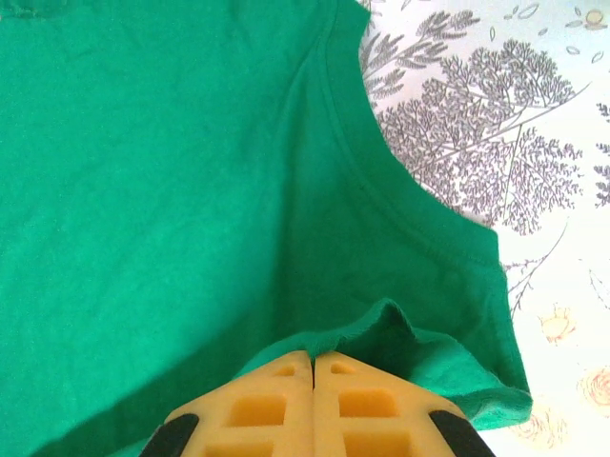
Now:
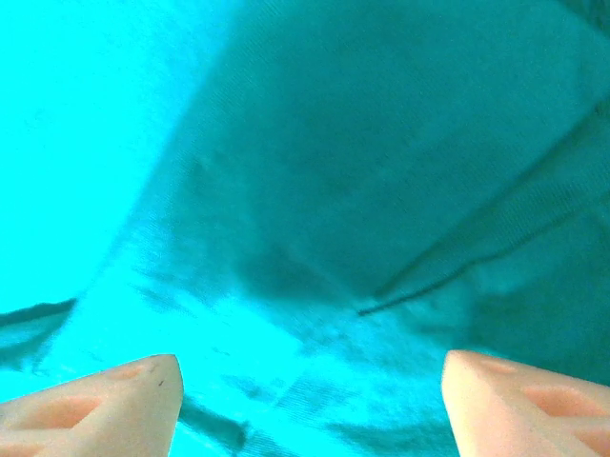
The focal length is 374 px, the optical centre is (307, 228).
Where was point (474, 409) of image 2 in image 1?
on the gripper
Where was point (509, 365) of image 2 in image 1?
on the gripper
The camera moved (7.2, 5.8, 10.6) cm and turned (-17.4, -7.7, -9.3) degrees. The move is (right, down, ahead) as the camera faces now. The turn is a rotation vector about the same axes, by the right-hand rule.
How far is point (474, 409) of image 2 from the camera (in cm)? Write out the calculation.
Same point in image 1: it moves with the camera, so can't triangulate
Depth ≈ 7.8 cm
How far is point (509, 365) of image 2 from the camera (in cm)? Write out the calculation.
Same point in image 1: it moves with the camera, so can't triangulate
Depth ≈ 8.0 cm
